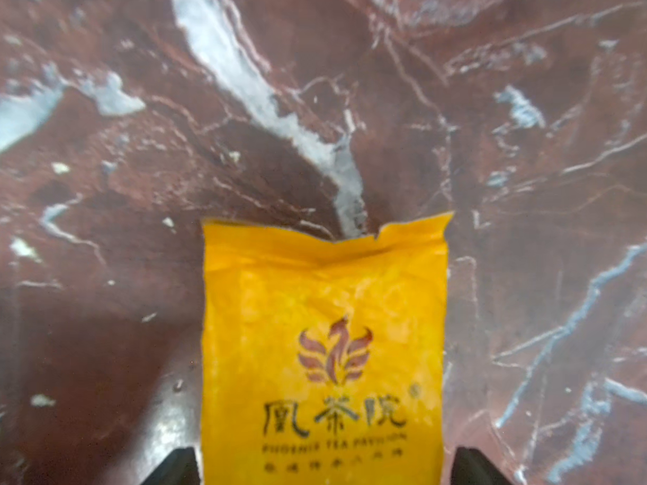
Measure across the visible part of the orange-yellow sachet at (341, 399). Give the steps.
True size ≈ 5.1 cm
Edge pixels: (203, 398), (441, 401)
Size in the image = √((441 − 203)² + (401 − 398)²) = 238 px
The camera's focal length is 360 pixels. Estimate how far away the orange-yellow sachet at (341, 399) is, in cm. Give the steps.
Depth = focal length × true size ÷ size in the image = 360 × 5.1 ÷ 238 = 7.7 cm
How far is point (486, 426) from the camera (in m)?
0.12
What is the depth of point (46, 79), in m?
0.09
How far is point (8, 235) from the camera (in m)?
0.09
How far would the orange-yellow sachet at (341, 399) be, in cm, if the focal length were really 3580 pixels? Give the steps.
Depth = focal length × true size ÷ size in the image = 3580 × 5.1 ÷ 238 = 76.7 cm
